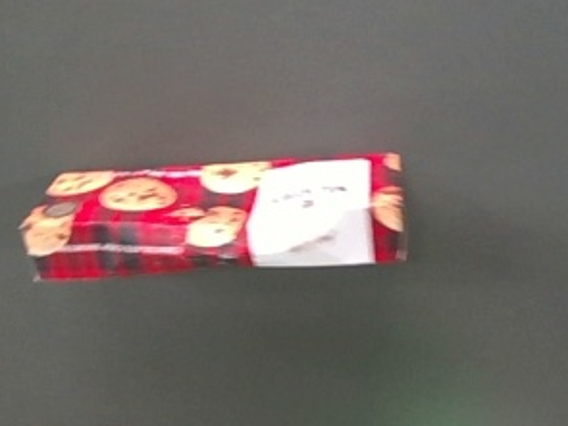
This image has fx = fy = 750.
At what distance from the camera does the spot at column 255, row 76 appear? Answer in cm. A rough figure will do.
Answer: 52 cm
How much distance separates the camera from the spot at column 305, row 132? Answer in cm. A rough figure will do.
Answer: 53 cm
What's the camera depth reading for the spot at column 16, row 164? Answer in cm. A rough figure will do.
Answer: 56 cm
